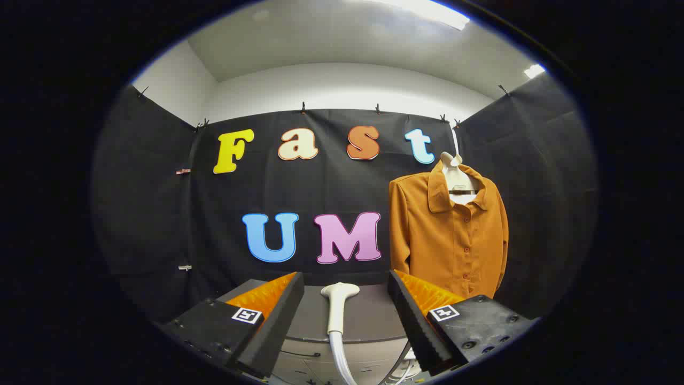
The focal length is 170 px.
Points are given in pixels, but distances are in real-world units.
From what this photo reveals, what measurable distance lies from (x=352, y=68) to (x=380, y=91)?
1.327 feet

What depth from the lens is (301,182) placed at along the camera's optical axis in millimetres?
957

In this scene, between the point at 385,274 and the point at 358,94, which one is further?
the point at 358,94

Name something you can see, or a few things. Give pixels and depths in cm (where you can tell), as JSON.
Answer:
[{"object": "orange button-up shirt", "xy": [451, 235], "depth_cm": 42.5}, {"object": "grey table", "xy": [368, 321], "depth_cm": 34.0}, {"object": "pale hanger", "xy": [457, 174]}]

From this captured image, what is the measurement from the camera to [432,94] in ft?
3.957

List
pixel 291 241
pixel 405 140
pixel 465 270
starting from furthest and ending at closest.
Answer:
1. pixel 405 140
2. pixel 291 241
3. pixel 465 270

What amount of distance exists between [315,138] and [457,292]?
3.618 feet

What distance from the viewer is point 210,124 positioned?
894mm

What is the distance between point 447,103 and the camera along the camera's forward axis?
1.212m

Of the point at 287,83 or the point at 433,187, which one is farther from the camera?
the point at 287,83

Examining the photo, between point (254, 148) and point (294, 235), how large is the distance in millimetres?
649

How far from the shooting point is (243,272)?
83.5 centimetres

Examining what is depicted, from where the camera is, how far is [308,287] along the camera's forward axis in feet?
1.758

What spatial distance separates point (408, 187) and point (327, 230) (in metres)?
0.605

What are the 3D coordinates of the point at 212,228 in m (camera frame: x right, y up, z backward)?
(-0.810, -0.198, -0.826)

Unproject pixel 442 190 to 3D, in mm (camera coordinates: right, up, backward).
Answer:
(268, 29, -432)

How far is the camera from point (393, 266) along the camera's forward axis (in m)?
0.461

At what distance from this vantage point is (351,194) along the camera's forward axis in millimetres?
995
